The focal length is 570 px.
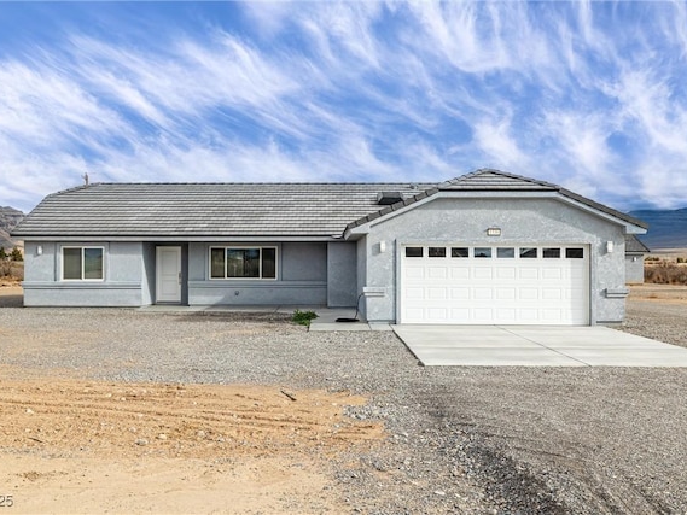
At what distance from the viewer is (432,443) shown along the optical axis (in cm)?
568

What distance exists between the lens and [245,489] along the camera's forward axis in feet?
14.8

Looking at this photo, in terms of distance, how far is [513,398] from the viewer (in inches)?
293

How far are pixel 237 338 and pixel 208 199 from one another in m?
11.4

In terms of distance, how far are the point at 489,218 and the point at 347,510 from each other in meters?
12.3

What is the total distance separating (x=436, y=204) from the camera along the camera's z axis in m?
15.5

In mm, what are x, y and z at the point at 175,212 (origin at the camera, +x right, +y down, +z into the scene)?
(-6530, -1737, 21921)

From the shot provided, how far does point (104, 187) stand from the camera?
2426cm

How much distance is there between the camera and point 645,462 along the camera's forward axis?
5.12m

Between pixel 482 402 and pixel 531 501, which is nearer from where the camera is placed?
pixel 531 501

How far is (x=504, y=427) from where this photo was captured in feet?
20.2

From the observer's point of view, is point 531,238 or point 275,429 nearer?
point 275,429

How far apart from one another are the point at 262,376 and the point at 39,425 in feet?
11.2

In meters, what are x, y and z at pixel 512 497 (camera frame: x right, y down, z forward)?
(1.30, 1.85, 4.41)

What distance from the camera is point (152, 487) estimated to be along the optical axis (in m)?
4.50

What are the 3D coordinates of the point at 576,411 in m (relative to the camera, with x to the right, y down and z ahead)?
(2.77, 1.84, 6.82)

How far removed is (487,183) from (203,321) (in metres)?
8.93

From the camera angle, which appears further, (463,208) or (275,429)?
(463,208)

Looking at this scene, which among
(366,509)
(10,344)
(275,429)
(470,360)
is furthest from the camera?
(10,344)

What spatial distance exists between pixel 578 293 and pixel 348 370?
8.93 m

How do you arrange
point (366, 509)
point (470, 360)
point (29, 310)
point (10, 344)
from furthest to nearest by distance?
point (29, 310) → point (10, 344) → point (470, 360) → point (366, 509)

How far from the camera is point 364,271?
54.2 ft

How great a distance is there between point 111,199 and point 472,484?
21.4 meters
